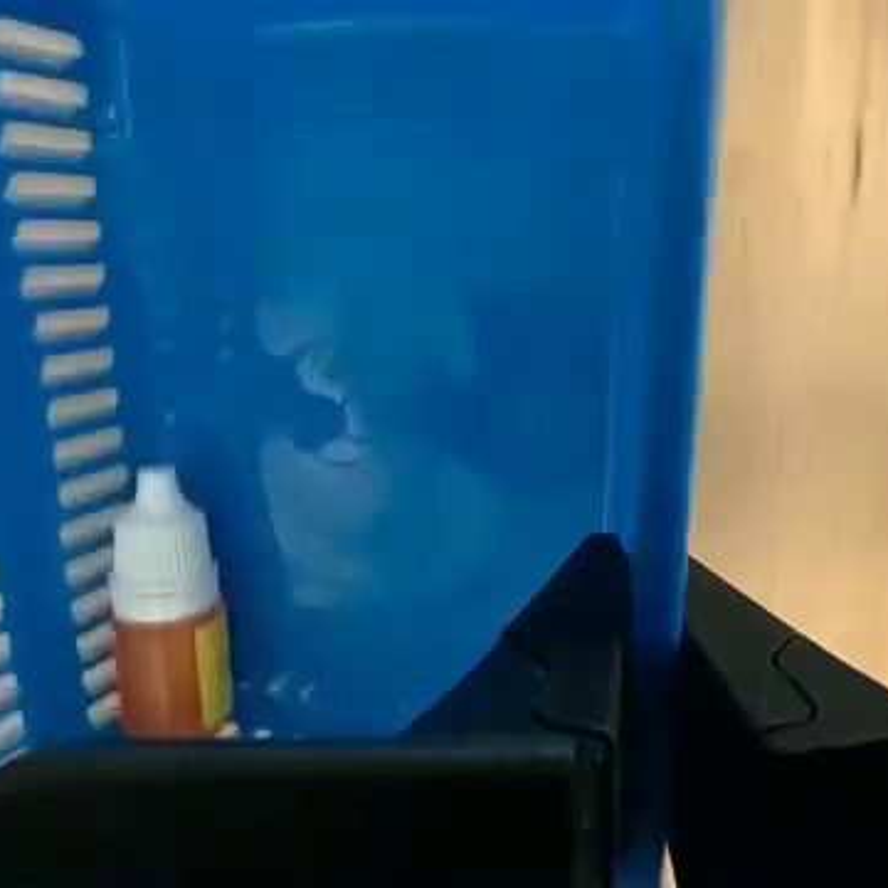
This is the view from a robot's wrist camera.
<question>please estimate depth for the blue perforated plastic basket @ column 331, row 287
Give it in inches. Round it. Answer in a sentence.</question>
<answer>Along the camera's viewing axis, the blue perforated plastic basket @ column 331, row 287 is 7 in out.</answer>
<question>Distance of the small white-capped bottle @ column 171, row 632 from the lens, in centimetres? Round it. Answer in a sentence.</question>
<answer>Measured from the camera, the small white-capped bottle @ column 171, row 632 is 16 cm away.</answer>
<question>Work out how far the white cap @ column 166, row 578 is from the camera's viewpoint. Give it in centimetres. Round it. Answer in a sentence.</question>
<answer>The white cap @ column 166, row 578 is at a depth of 16 cm.</answer>
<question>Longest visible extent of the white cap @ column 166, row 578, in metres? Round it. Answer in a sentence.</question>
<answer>The real-world length of the white cap @ column 166, row 578 comes to approximately 0.03 m.</answer>
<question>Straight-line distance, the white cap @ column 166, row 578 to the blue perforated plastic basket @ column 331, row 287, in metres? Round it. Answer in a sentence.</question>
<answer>The real-world distance between the white cap @ column 166, row 578 and the blue perforated plastic basket @ column 331, row 287 is approximately 0.07 m.</answer>
